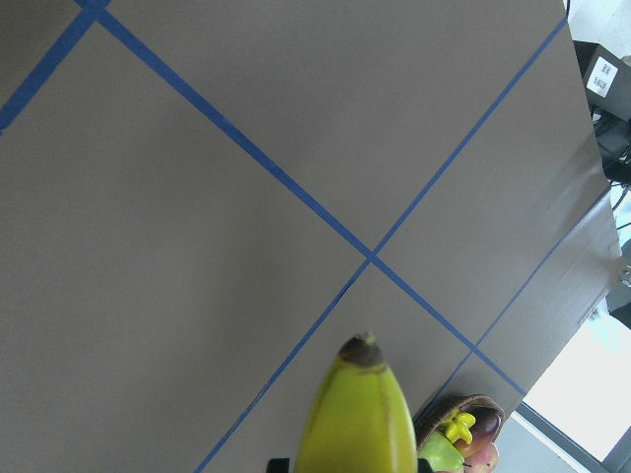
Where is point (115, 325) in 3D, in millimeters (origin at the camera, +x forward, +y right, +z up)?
(423, -185, -81)

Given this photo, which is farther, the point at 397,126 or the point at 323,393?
the point at 397,126

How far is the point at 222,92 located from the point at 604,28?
0.774 meters

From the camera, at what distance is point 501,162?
25.37 inches

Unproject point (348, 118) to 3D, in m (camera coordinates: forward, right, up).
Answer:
(0.467, 0.034, 0.122)

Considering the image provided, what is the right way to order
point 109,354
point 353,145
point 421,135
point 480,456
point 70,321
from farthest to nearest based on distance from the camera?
point 480,456 > point 421,135 > point 353,145 > point 109,354 > point 70,321

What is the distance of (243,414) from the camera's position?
0.575m

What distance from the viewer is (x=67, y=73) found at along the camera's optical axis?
318 mm

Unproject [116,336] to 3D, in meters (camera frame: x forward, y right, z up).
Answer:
(0.429, -0.186, -0.092)

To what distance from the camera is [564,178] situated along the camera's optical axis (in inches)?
30.02

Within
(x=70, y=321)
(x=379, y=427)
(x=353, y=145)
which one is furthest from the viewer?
(x=353, y=145)

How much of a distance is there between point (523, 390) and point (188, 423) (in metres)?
0.872

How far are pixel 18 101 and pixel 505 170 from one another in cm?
59.1

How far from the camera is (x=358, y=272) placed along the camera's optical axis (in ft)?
1.904

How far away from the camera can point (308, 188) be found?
477 mm

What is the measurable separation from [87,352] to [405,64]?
0.421 m

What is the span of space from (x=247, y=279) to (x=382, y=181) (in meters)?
0.191

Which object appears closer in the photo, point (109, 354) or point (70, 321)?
point (70, 321)

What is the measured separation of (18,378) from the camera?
393 millimetres

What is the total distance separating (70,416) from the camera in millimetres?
438

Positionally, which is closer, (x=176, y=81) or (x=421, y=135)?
(x=176, y=81)

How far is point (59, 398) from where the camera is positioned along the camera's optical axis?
42.3 cm

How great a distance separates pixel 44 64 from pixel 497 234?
2.090 ft
